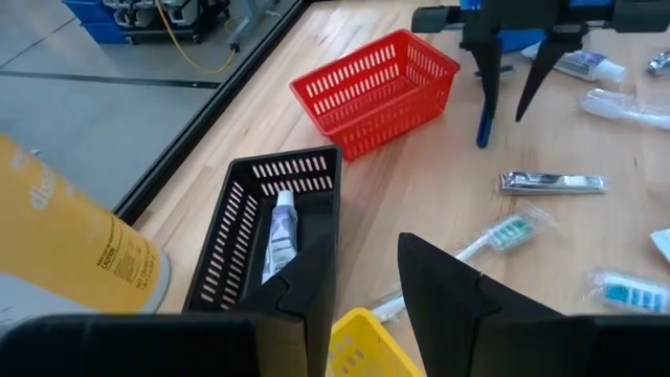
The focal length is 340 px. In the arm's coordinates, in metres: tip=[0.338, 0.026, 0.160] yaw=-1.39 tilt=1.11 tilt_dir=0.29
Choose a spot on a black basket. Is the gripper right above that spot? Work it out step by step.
Black basket: at (262, 226)
Spot straight below the gripper: (399, 355)
Gap right in the picture: about -0.123 m
Gap up in the picture: about 0.143 m
Picture right, in the arm's axes = (cos(yaw), sin(yaw)) = (cos(-1.39), sin(-1.39)) = (0.180, -0.984)
Picture up, in the arm's axes = (-sin(yaw), cos(yaw)) = (0.984, 0.180)
Move = gap right * picture right + gap up * picture up = -0.123 * (0.180, -0.984) + 0.143 * (0.984, 0.180) = (0.119, 0.147) m
Goal = tip + move = (0.338, 0.026) + (0.119, 0.147) = (0.457, 0.173) m
Length of the move = sqrt(0.119^2 + 0.147^2) = 0.189 m
Lined up (within 0.02 m)? 0.189 >= 0.02, so no
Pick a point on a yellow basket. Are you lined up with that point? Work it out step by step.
Yellow basket: at (360, 346)
Spot straight below the gripper: (399, 355)
Gap right in the picture: about -0.025 m
Gap up in the picture: about 0.014 m
Picture right, in the arm's axes = (cos(yaw), sin(yaw)) = (cos(-1.39), sin(-1.39)) = (0.180, -0.984)
Picture up, in the arm's axes = (-sin(yaw), cos(yaw)) = (0.984, 0.180)
Move = gap right * picture right + gap up * picture up = -0.025 * (0.180, -0.984) + 0.014 * (0.984, 0.180) = (0.009, 0.027) m
Goal = tip + move = (0.338, 0.026) + (0.009, 0.027) = (0.347, 0.053) m
Length of the move = sqrt(0.009^2 + 0.027^2) = 0.028 m
Lined up (within 0.02 m)? 0.028 >= 0.02, so no
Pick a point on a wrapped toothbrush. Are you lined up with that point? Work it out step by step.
Wrapped toothbrush: at (492, 236)
Spot straight below the gripper: (399, 355)
Gap right in the picture: about 0.080 m
Gap up in the picture: about 0.092 m
Picture right, in the arm's axes = (cos(yaw), sin(yaw)) = (cos(-1.39), sin(-1.39)) = (0.180, -0.984)
Picture up, in the arm's axes = (-sin(yaw), cos(yaw)) = (0.984, 0.180)
Move = gap right * picture right + gap up * picture up = 0.080 * (0.180, -0.984) + 0.092 * (0.984, 0.180) = (0.105, -0.062) m
Goal = tip + move = (0.338, 0.026) + (0.105, -0.062) = (0.443, -0.036) m
Length of the move = sqrt(0.105^2 + (-0.062)^2) = 0.122 m
Lined up (within 0.02 m)? 0.122 >= 0.02, so no
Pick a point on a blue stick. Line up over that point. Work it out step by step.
Blue stick: at (484, 125)
Spot straight below the gripper: (399, 355)
Gap right in the picture: about 0.107 m
Gap up in the picture: about 0.212 m
Picture right, in the arm's axes = (cos(yaw), sin(yaw)) = (cos(-1.39), sin(-1.39)) = (0.180, -0.984)
Picture up, in the arm's axes = (-sin(yaw), cos(yaw)) = (0.984, 0.180)
Move = gap right * picture right + gap up * picture up = 0.107 * (0.180, -0.984) + 0.212 * (0.984, 0.180) = (0.228, -0.067) m
Goal = tip + move = (0.338, 0.026) + (0.228, -0.067) = (0.566, -0.041) m
Length of the move = sqrt(0.228^2 + (-0.067)^2) = 0.238 m
Lined up already (within 0.02 m)? 0.238 >= 0.02, so no
